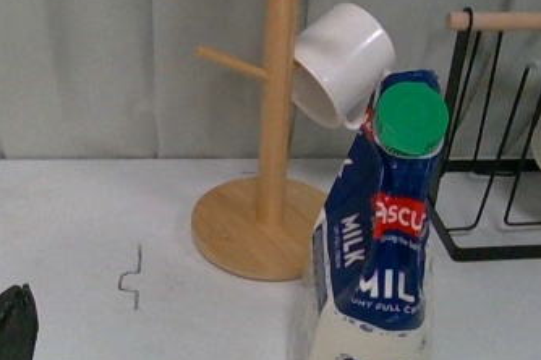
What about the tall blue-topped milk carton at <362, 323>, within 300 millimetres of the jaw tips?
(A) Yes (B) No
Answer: A
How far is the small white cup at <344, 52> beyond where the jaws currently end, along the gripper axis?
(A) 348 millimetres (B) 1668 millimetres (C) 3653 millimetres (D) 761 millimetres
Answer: A
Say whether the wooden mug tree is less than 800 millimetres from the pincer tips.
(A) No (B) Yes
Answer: B
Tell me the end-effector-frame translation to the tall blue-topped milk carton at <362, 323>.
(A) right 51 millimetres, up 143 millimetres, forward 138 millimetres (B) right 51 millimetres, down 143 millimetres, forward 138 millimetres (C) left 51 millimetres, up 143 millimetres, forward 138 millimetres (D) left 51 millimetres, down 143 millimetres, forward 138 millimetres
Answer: B
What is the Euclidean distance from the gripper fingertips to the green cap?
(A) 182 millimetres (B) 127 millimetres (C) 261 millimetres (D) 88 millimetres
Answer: A
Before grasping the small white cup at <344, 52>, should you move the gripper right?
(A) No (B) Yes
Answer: B
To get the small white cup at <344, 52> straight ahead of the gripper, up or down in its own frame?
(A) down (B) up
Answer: A
